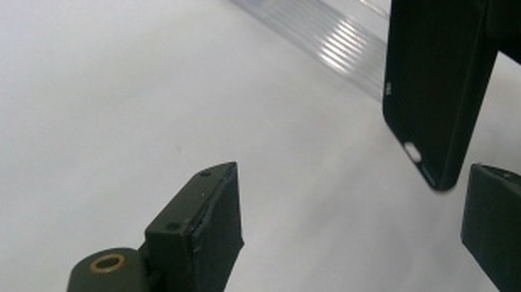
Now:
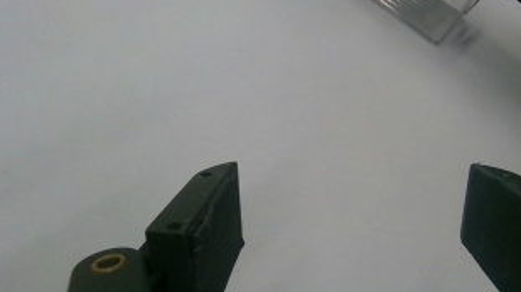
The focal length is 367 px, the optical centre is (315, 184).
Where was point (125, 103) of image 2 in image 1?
[57, 233]
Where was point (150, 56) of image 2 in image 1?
[85, 172]
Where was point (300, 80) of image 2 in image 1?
[243, 172]
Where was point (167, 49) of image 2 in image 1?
[103, 160]
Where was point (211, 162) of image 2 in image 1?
hidden
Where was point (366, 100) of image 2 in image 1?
[312, 183]
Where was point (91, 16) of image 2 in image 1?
[22, 134]
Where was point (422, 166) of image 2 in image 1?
[368, 251]
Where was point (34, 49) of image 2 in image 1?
out of view
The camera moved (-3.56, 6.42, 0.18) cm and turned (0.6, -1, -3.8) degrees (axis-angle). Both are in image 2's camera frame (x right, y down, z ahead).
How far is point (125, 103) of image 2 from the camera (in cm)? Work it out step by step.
Match in image 1: (57, 233)
Lens distortion: small
With the camera's turn undone = (57, 233) rotated by (-0.6, 1, 3.8) degrees = (63, 219)
Disparity in y = 219 - 103 = 116 px
Pixels from centre = 219 - 184 = 35 px
Depth = (focal length × move down - pixels from centre × move ahead) / disparity = (367 × 6.42 - 35 × 0.18) / 116 = (2356.14 - 6.3) / 116 = 2349.84 / 116 = 20.3 cm
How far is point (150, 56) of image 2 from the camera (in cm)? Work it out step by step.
Match in image 1: (85, 172)
Lens distortion: small
With the camera's turn undone = (85, 172) rotated by (-0.6, 1, 3.8) degrees = (95, 161)
Disparity in y = 161 - 56 = 105 px
Pixels from centre = 161 - 184 = -23 px
Depth = (focal length × move down - pixels from centre × move ahead) / disparity = (367 × 6.42 - (-23) × 0.18) / 105 = (2356.14 - (-4.14)) / 105 = 2360.28 / 105 = 22.5 cm
